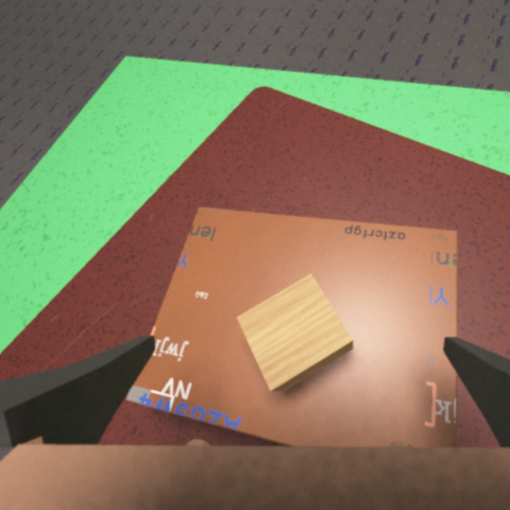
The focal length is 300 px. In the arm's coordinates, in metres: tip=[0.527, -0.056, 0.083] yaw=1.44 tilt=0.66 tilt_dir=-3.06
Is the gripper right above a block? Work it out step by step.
Block: at (294, 334)
Spot straight below the gripper: (306, 349)
Error right in the picture ≈ -0.006 m
Error up in the picture ≈ 0.006 m
Picture right, in the arm's axes = (cos(yaw), sin(yaw)) = (cos(1.44), sin(1.44)) = (0.130, 0.991)
Picture up, in the arm's axes = (-sin(yaw), cos(yaw)) = (-0.991, 0.130)
Move = error right × picture right + error up × picture up = -0.006 × (0.130, 0.991) + 0.006 × (-0.991, 0.130) = (-0.007, -0.005) m
Target = tip + move = (0.527, -0.056) + (-0.007, -0.005) = (0.520, -0.061) m
Distance to move = √((-0.007)² + (-0.005)²) = 0.009 m
Lined up (within 0.02 m)? 0.009 < 0.02, so yes
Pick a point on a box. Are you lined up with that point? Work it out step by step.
Box: at (367, 292)
Spot straight below the gripper: (306, 349)
Error right in the picture ≈ 0.030 m
Error up in the picture ≈ 0.034 m
Picture right, in the arm's axes = (cos(yaw), sin(yaw)) = (cos(1.44), sin(1.44)) = (0.130, 0.991)
Picture up, in the arm's axes = (-sin(yaw), cos(yaw)) = (-0.991, 0.130)
Move = error right × picture right + error up × picture up = 0.030 × (0.130, 0.991) + 0.034 × (-0.991, 0.130) = (-0.030, 0.034) m
Target = tip + move = (0.527, -0.056) + (-0.030, 0.034) = (0.497, -0.022) m
Distance to move = √((-0.030)² + 0.034²) = 0.045 m
Lined up (within 0.02 m)? 0.045 ≥ 0.02, so no
